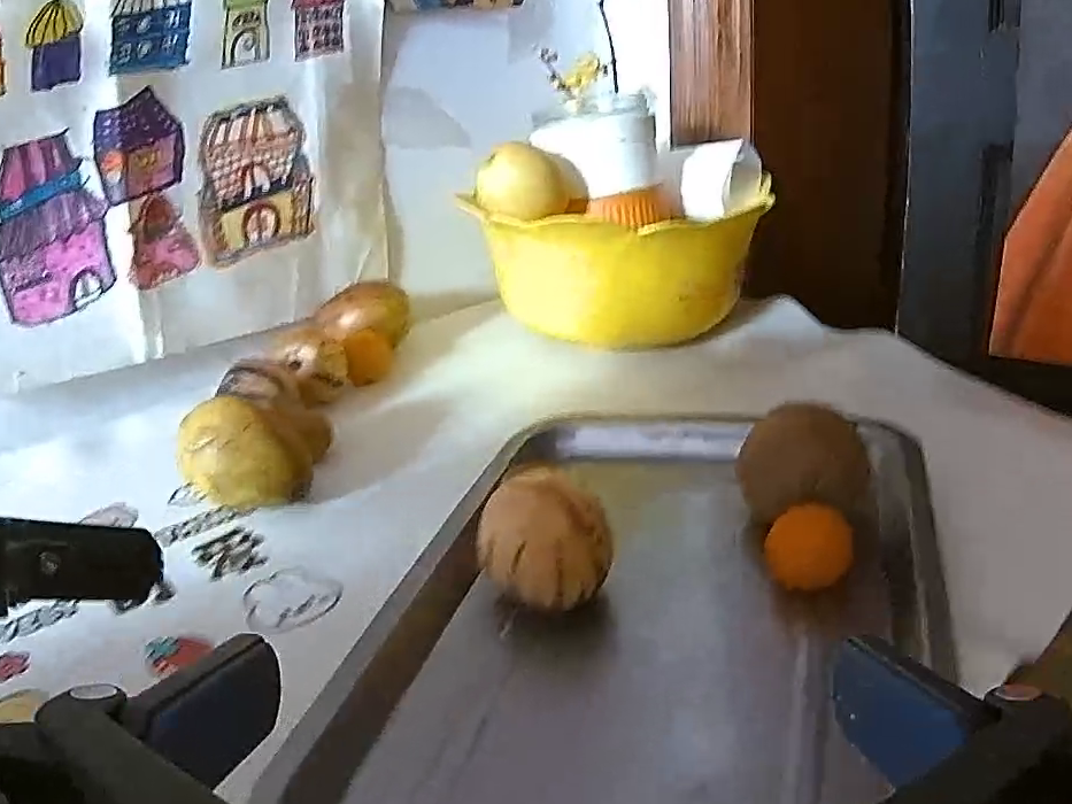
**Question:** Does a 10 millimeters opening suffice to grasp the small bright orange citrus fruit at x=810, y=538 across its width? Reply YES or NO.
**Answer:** NO.

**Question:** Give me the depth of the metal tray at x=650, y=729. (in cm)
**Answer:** 26.4 centimeters.

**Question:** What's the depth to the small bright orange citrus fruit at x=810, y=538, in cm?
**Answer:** 30.9 centimeters.

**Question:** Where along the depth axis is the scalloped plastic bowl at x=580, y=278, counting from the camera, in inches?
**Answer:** 20.3 inches.

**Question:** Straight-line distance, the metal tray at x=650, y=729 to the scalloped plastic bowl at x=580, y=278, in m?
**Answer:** 0.315 meters.

